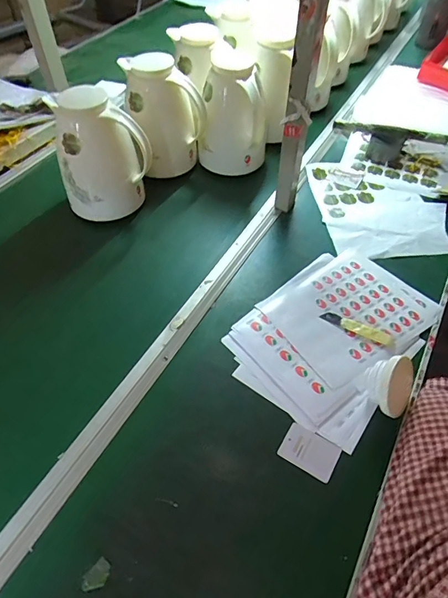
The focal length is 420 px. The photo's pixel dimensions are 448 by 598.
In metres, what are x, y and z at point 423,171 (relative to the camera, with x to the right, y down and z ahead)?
(0.481, -0.306, 1.007)

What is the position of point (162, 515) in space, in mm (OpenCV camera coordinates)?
(-72, 254, 489)

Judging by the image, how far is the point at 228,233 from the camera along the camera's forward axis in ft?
3.310

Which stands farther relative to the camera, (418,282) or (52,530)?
(418,282)

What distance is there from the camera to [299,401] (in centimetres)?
58.0

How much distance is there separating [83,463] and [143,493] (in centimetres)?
8.5

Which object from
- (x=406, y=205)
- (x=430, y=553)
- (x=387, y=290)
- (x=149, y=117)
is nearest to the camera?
(x=430, y=553)

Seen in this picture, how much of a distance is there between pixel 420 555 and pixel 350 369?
243mm

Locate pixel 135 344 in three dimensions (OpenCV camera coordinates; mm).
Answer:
(-218, 111, 1025)

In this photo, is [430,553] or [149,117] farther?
[149,117]

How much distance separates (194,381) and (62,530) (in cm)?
23.8

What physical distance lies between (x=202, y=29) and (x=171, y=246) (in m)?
0.471

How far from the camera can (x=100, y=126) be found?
0.697 m

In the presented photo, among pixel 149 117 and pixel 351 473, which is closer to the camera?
pixel 351 473

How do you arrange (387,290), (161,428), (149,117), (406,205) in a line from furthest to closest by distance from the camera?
(406,205) → (149,117) → (387,290) → (161,428)

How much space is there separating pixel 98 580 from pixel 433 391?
1.574ft

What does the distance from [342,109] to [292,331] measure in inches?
33.82

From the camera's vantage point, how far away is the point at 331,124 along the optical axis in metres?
1.043

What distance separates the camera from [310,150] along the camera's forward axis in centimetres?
120.4

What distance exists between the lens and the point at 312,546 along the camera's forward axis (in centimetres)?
47.2

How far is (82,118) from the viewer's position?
2.245ft

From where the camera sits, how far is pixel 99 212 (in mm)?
800

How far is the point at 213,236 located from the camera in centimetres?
100.1
